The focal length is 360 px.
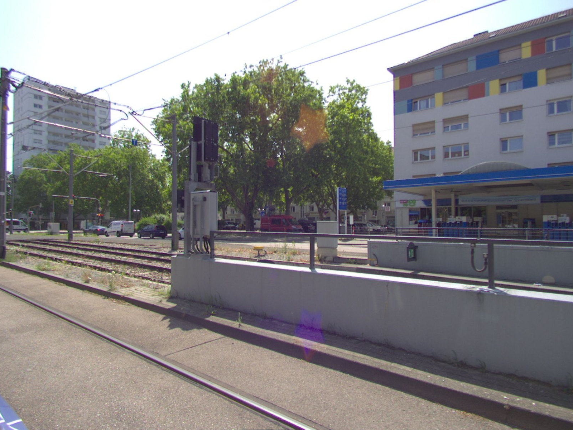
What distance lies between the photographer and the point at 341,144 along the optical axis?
44.9m

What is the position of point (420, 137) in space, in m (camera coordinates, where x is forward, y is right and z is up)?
(40.43, 14.76, 8.41)

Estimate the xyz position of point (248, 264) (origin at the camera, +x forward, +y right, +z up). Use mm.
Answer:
(14821, -1616, -2023)

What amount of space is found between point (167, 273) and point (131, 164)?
67520 millimetres

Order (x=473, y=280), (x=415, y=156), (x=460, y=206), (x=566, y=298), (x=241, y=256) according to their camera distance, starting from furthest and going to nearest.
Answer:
1. (x=415, y=156)
2. (x=460, y=206)
3. (x=241, y=256)
4. (x=473, y=280)
5. (x=566, y=298)

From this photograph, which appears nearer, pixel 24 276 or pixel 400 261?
pixel 24 276

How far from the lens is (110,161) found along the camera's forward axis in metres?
66.8

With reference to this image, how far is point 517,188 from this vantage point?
33.3m

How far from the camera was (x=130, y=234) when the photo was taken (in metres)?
41.8

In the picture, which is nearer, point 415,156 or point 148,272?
point 148,272

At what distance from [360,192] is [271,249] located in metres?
43.2

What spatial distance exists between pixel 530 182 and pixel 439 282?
2305cm

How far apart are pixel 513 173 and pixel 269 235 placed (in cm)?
2581

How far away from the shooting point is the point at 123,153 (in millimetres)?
71256

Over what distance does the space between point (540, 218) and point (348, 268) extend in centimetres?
2993

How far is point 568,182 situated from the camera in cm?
2563

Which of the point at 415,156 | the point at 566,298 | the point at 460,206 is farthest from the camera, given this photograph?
the point at 415,156

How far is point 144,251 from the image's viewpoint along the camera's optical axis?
2074 centimetres

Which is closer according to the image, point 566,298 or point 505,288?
point 566,298

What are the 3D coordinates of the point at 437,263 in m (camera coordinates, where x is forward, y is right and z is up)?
(11.12, 4.58, -1.43)

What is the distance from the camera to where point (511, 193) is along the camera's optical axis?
34.8 m

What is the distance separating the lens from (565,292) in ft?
28.4

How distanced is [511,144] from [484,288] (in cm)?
3156
